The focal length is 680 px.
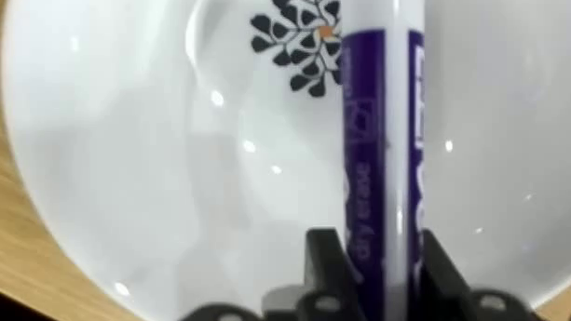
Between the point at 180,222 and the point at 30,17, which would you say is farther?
the point at 180,222

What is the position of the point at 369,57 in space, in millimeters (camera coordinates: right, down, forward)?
(17, -21, 142)

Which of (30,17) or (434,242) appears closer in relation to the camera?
(30,17)

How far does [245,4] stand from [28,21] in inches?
2.53

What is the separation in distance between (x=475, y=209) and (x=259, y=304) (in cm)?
6.6

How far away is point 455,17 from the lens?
0.18 m

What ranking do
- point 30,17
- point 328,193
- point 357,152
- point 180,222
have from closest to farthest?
point 30,17
point 357,152
point 180,222
point 328,193

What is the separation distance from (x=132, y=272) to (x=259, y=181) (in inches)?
1.78

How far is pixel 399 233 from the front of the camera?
5.63 inches

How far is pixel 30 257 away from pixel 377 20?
149 mm

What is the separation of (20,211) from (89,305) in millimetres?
44

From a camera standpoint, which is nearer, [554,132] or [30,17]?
[30,17]

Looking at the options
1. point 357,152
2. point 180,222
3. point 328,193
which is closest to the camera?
point 357,152

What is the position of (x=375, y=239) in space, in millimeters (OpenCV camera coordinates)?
(19, 17, 143)

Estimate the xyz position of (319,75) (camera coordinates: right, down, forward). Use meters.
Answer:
(0.009, -0.022, 0.183)

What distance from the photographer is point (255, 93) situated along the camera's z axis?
182 mm

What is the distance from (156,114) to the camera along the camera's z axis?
15.8 centimetres

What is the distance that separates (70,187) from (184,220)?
34mm

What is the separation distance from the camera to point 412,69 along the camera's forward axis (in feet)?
0.47

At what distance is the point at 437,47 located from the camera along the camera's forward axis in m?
0.19

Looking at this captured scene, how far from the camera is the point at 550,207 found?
0.18 meters

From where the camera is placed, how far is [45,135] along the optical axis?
0.440 feet

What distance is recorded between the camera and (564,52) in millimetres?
171
